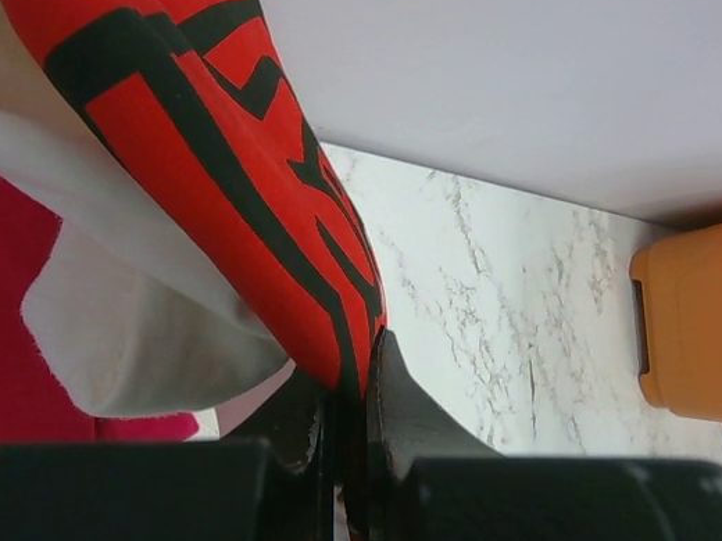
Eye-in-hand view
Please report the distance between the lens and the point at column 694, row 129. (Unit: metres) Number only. 0.458
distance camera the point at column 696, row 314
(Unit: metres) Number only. 0.664
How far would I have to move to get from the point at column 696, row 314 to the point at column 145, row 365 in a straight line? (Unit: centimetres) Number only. 71.6
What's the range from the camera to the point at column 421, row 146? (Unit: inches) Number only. 19.2
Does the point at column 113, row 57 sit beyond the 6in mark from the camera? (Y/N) N
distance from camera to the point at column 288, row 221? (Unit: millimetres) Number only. 94
